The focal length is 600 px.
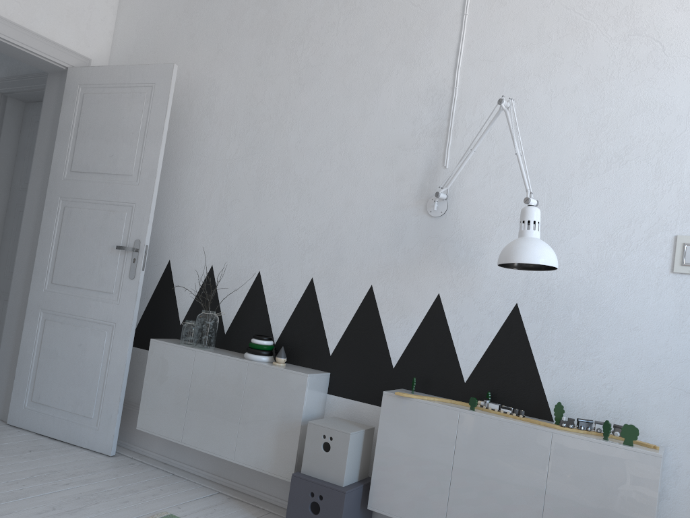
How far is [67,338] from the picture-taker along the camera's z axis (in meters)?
3.24

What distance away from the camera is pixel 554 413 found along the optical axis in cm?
217

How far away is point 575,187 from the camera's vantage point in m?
2.23

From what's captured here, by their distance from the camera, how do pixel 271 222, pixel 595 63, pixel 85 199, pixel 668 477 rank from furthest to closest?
pixel 85 199
pixel 271 222
pixel 595 63
pixel 668 477

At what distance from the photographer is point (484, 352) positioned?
2.33 metres

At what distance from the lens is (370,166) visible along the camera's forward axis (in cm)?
269

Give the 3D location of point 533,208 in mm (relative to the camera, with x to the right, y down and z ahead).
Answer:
(644, -191, 2044)

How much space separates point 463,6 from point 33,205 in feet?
8.66

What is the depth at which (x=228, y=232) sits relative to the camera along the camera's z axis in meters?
3.07

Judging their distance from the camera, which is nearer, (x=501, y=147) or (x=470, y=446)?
(x=470, y=446)

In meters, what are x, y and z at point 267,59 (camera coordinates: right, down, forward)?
(-0.40, -1.05, 3.08)

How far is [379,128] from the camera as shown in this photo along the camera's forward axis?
2693 millimetres

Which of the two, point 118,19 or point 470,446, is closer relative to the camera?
point 470,446

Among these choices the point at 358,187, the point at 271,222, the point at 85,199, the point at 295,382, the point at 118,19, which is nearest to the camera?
the point at 295,382

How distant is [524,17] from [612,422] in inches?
62.8

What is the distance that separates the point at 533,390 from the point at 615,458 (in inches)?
15.3

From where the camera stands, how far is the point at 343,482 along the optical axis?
2.28 meters

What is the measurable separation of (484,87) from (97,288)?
7.23 ft

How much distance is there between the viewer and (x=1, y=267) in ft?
14.1

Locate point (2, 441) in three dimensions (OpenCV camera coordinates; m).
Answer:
(-1.74, 0.90, 3.04)

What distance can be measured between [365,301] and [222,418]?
85cm

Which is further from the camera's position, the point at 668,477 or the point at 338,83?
the point at 338,83

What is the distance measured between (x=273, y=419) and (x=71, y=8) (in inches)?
106
